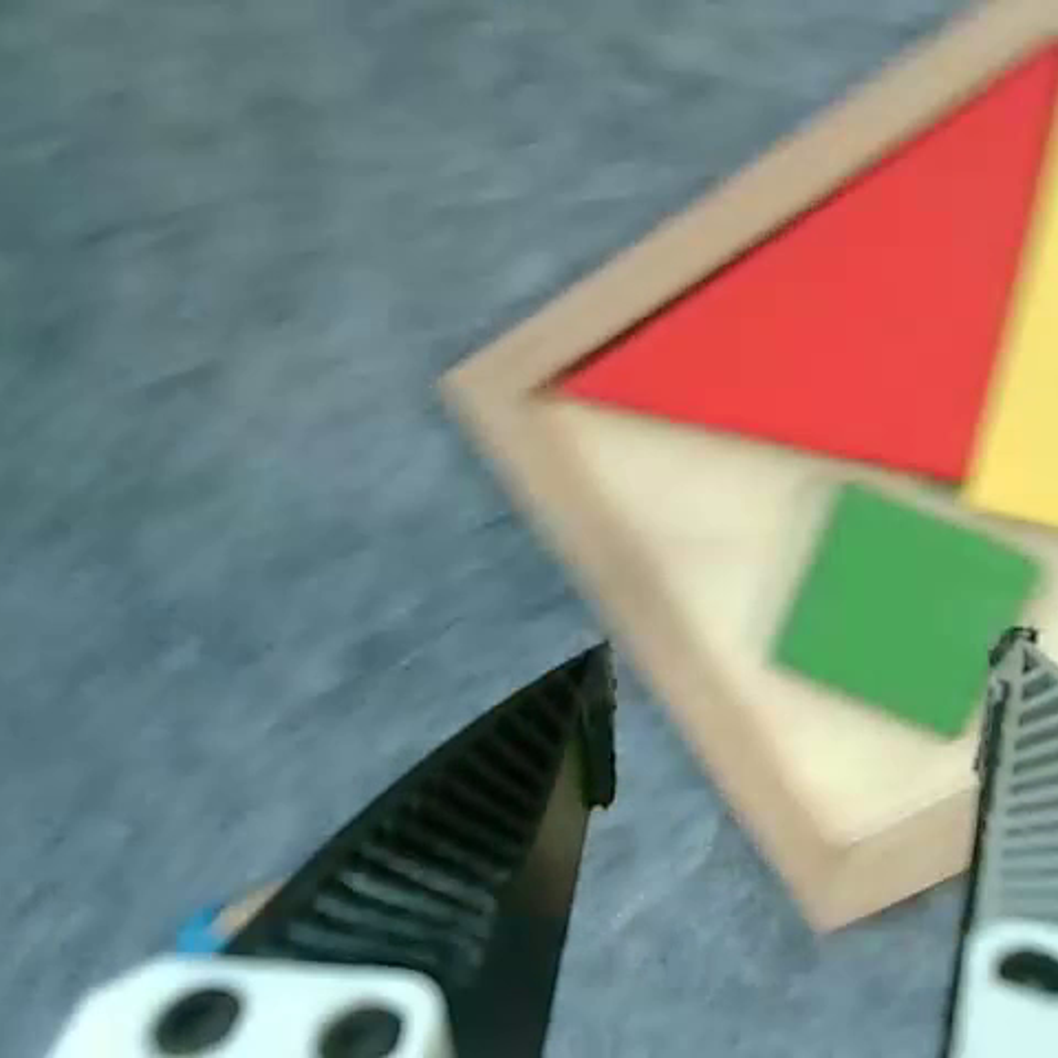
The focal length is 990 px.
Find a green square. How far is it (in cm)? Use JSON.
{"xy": [904, 609], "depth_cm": 16.5}
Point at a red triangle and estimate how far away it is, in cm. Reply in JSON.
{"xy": [867, 307], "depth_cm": 15.5}
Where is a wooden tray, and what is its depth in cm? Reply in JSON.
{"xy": [514, 419], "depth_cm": 16.6}
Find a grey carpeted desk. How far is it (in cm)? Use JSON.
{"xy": [186, 331], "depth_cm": 17.6}
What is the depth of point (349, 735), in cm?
19.2
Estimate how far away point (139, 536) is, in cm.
18.7
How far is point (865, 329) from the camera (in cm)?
15.6
